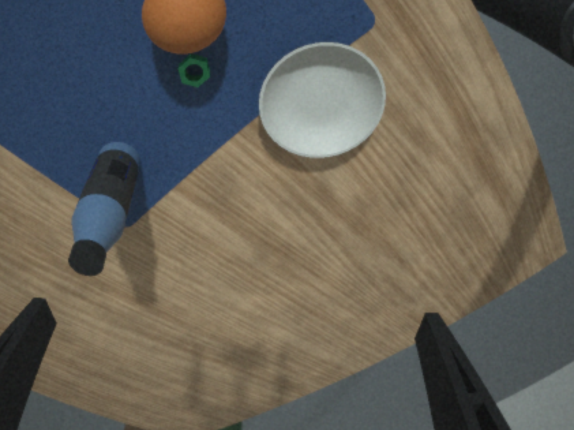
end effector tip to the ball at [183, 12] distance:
237 mm
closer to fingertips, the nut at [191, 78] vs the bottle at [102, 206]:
the bottle
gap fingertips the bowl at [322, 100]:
318 mm
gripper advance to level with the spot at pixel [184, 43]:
230 mm
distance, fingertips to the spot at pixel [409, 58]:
349 mm
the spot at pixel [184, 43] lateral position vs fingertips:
left: 54 mm
